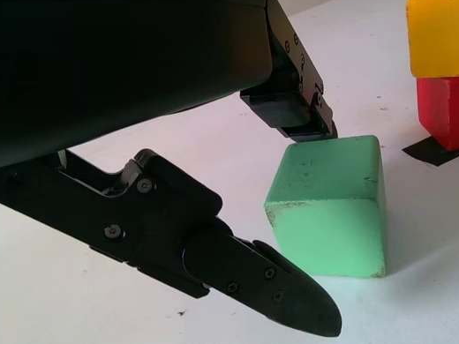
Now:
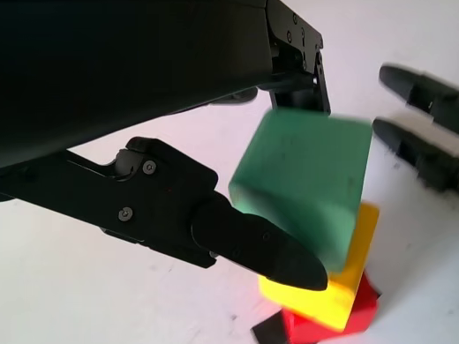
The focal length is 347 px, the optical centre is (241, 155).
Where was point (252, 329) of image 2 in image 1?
[400, 149]
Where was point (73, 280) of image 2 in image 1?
[224, 149]
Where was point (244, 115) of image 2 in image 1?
[360, 47]
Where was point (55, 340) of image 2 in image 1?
[214, 179]
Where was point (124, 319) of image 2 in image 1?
[273, 162]
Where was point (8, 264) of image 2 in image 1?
[169, 150]
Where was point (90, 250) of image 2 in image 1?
[235, 133]
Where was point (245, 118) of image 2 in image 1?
[361, 49]
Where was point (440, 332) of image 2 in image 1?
out of view
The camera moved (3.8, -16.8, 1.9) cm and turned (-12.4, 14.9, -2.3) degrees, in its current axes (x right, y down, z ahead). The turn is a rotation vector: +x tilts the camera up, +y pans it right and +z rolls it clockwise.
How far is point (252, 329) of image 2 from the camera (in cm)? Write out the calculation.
Same point in image 1: (400, 149)
Lens distortion: small
Without the rotation = (400, 149) rotated by (12.4, -14.9, 2.3) degrees = (304, 80)
Disparity in y = 80 - 329 = -249 px
Pixels from centre = 80 - 155 = -75 px
Depth = (focal length · move down - pixels from centre · move ahead) / disparity = (347 · (-16.8) - (-75) · 1.9) / (-249) = (-5829.6 - (-142.5)) / (-249) = -5687.1 / (-249) = 22.8 cm
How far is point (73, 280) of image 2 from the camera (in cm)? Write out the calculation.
Same point in image 1: (224, 149)
Lens distortion: small
Without the rotation = (224, 149) rotated by (12.4, -14.9, 2.3) degrees = (130, 67)
Disparity in y = 67 - 280 = -213 px
Pixels from centre = 67 - 155 = -88 px
Depth = (focal length · move down - pixels from centre · move ahead) / disparity = (347 · (-16.8) - (-88) · 1.9) / (-213) = (-5829.6 - (-167.2)) / (-213) = -5662.4 / (-213) = 26.6 cm
